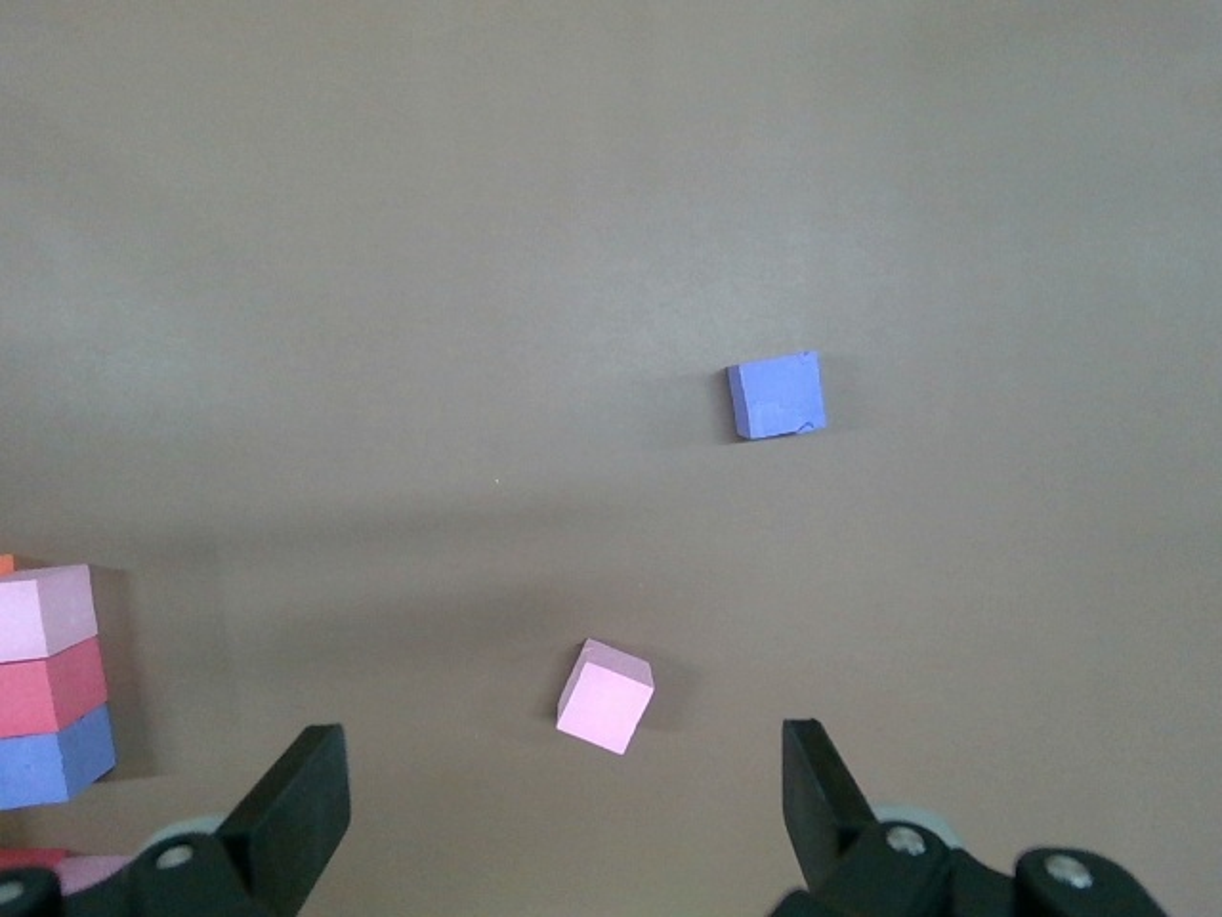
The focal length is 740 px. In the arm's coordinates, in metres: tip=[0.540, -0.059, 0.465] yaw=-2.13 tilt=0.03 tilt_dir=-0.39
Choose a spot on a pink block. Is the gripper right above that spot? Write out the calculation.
Pink block: pixel (608, 688)
Going straight down, the gripper lands at: (600, 486)
Gap right in the picture ≈ 0.005 m
Gap up in the picture ≈ -0.155 m
Picture right, in the arm's axes = (cos(yaw), sin(yaw)) = (cos(-2.13), sin(-2.13)) = (-0.531, -0.848)
Picture up, in the arm's axes = (-sin(yaw), cos(yaw)) = (0.848, -0.531)
Move = gap right · picture right + gap up · picture up = 0.005 · (-0.531, -0.848) + (-0.155) · (0.848, -0.531) = (-0.134, 0.078) m
New position = tip + move = (0.540, -0.059) + (-0.134, 0.078) = (0.406, 0.019) m
Distance to move = √((-0.134)² + 0.078²) = 0.155 m
Lined up (within 0.02 m)? 0.155 ≥ 0.02, so no
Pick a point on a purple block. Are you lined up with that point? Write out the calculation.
Purple block: pixel (778, 392)
Going straight down, the gripper lands at: (600, 486)
Gap right in the picture ≈ 0.138 m
Gap up in the picture ≈ 0.078 m
Picture right, in the arm's axes = (cos(yaw), sin(yaw)) = (cos(-2.13), sin(-2.13)) = (-0.531, -0.848)
Picture up, in the arm's axes = (-sin(yaw), cos(yaw)) = (0.848, -0.531)
Move = gap right · picture right + gap up · picture up = 0.138 · (-0.531, -0.848) + 0.078 · (0.848, -0.531) = (-0.007, -0.158) m
New position = tip + move = (0.540, -0.059) + (-0.007, -0.158) = (0.533, -0.217) m
Distance to move = √((-0.007)² + (-0.158)²) = 0.158 m
Lined up (within 0.02 m)? 0.158 ≥ 0.02, so no
